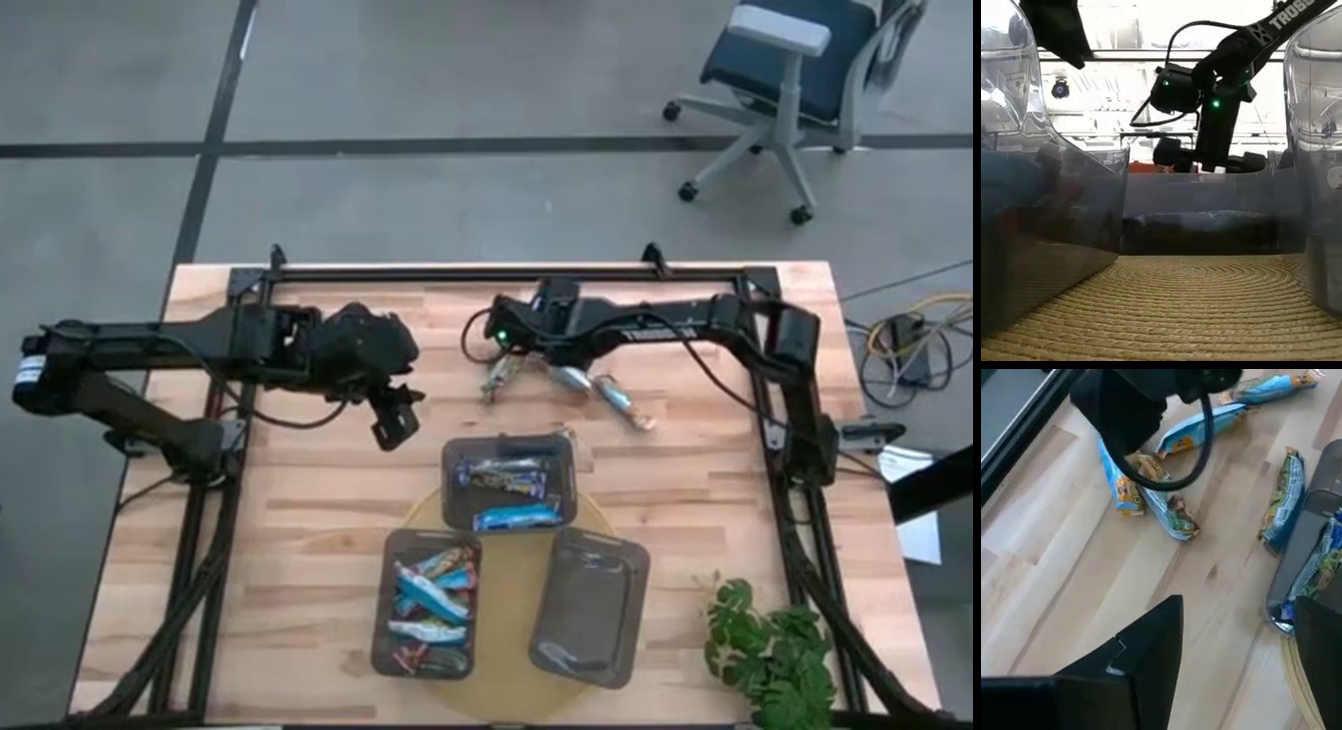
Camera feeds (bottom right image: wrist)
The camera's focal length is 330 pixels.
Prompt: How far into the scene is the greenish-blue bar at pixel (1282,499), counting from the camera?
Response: roughly 0.346m

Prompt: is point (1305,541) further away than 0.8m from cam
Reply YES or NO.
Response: NO

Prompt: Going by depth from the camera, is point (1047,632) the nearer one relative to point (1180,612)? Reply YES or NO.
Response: NO

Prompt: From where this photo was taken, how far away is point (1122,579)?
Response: roughly 0.363m

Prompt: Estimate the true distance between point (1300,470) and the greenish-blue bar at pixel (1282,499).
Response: roughly 0.040m

